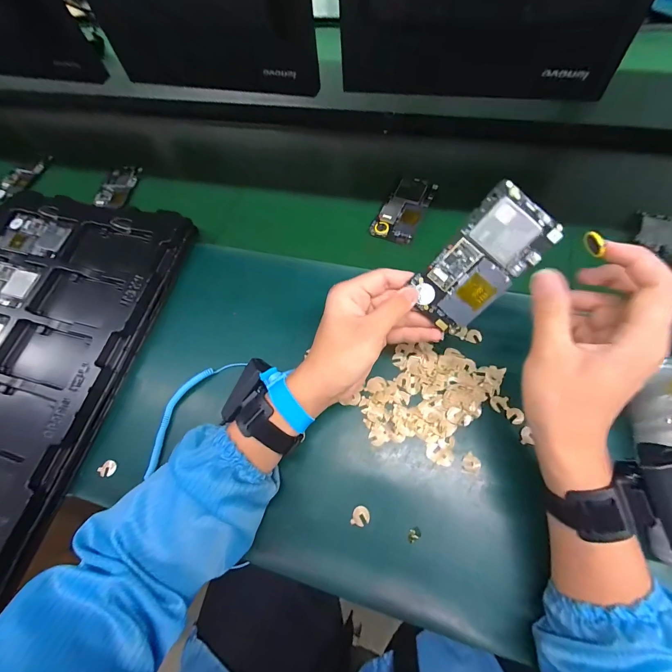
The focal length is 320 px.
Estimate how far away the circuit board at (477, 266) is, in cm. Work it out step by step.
Endpoints: (536, 204), (430, 321)
Actual size: about 13.9 cm
Apparent size = sqrt((536 - 430)^2 + (321 - 204)^2) = 158 px
Depth = focal length * actual size / apparent size = 320 * 13.9 / 158 = 28.2 cm
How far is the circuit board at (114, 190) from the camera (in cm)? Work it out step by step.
Endpoints: (130, 166), (106, 208)
Actual size: about 8.6 cm
Apparent size = sqrt((130 - 106)^2 + (208 - 166)^2) = 48 px
Depth = focal length * actual size / apparent size = 320 * 8.6 / 48 = 57.3 cm
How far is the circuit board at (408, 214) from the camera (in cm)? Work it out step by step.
Endpoints: (419, 179), (387, 240)
Actual size: about 10.4 cm
Apparent size = sqrt((419 - 387)^2 + (240 - 179)^2) = 69 px
Depth = focal length * actual size / apparent size = 320 * 10.4 / 69 = 48.2 cm
